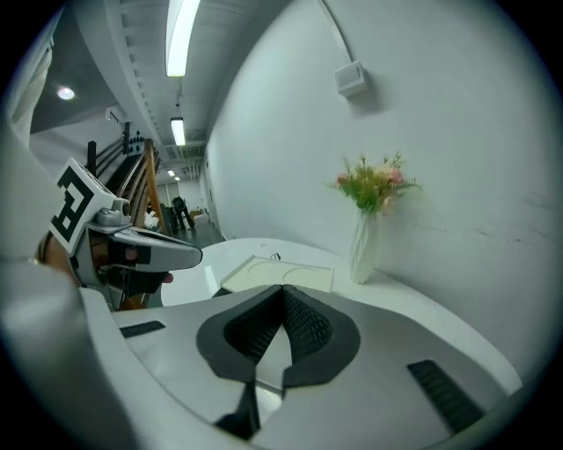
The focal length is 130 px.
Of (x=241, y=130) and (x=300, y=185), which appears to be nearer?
(x=300, y=185)

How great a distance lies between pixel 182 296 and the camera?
32.3 centimetres

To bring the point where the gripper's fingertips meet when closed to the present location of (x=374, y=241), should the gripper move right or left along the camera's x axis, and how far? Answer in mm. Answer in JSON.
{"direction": "right", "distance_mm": 227}

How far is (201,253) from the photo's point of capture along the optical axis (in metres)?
0.15

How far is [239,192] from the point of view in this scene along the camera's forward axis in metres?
1.27

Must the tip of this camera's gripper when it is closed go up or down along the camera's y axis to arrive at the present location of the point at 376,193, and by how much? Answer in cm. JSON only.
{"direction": "up", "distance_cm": 11.2}

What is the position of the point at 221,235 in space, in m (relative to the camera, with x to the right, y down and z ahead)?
(-1.527, 0.313, 3.122)

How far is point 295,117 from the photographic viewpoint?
0.48 m

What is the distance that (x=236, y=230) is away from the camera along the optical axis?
5.713 feet

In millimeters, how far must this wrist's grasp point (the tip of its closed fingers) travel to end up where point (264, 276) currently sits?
224

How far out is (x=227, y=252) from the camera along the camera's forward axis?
0.60 m

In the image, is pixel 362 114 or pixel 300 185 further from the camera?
pixel 300 185

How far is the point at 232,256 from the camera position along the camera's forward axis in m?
0.56

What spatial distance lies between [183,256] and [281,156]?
2.058 feet

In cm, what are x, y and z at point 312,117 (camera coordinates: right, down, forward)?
(11.0, -39.3, 41.8)

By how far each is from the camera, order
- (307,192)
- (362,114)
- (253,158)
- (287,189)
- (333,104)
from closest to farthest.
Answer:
1. (362,114)
2. (333,104)
3. (307,192)
4. (287,189)
5. (253,158)

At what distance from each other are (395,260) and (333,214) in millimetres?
251

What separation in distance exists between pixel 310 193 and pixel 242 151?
2.644 ft

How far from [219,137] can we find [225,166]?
1.586 feet

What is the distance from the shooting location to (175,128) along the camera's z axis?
1563 mm

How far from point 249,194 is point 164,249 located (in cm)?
100.7

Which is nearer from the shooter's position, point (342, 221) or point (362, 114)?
point (362, 114)

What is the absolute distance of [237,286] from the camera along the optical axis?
28.0 cm

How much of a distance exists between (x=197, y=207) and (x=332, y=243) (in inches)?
207.20

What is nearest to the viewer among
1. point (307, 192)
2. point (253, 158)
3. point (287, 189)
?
point (307, 192)

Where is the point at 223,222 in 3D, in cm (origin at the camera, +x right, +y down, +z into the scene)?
(-114.0, 0.7, 244.9)

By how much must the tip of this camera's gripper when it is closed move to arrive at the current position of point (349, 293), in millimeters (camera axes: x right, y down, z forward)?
(182, 133, 200)
